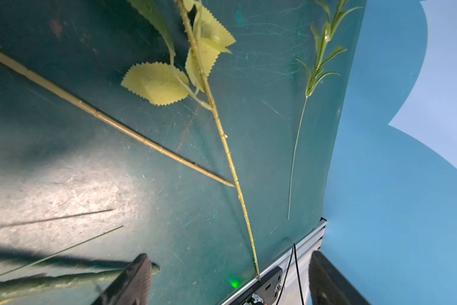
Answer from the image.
Is the long green leafy stem located at (315, 74) right of the gripper or left of it?
Answer:
Right, no doubt.
If the gripper moves 10 centimeters in the direction it points, is it still short of the long green leafy stem located at (315, 74), or not? Return a boolean.
Answer:
True
Determine, in the wrist camera frame, whether the TCP must shift up or down to point straight at the long green leafy stem located at (315, 74).
Answer:
Head up to aim at the long green leafy stem located at (315, 74).
